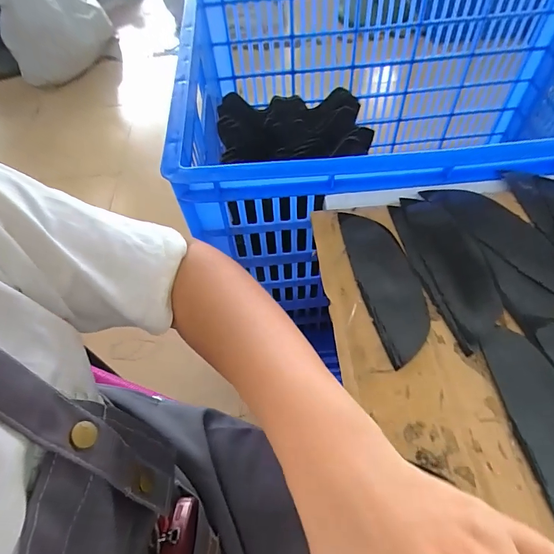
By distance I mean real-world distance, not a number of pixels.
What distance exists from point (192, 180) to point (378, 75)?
1.925ft

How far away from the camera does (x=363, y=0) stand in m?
0.695

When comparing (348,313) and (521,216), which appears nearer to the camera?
(348,313)

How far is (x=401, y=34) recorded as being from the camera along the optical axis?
0.723 meters

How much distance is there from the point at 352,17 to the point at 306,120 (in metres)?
0.212

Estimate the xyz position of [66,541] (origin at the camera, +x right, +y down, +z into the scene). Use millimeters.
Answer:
(-113, 142, 206)

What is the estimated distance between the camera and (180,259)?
0.281m

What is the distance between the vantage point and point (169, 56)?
208.0cm

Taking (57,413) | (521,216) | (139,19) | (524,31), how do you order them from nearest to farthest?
(57,413), (521,216), (524,31), (139,19)

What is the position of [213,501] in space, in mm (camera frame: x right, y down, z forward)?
(-59, 212, 362)

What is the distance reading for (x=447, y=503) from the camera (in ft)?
0.532

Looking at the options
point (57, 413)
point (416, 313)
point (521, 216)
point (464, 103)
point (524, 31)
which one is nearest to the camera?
point (57, 413)

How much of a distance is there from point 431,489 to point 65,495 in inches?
7.45

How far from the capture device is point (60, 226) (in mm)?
228

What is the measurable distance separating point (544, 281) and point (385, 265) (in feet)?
0.396

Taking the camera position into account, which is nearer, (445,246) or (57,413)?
(57,413)

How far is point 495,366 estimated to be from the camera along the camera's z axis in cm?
26.6

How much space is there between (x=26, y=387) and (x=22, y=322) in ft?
0.113

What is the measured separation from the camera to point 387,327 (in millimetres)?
290

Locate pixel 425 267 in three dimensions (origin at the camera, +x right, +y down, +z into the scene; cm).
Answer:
(12.0, -0.7, 31.0)

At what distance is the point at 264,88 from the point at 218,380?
0.565 meters

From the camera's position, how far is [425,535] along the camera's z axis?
149 millimetres

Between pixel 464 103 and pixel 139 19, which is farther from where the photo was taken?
pixel 139 19
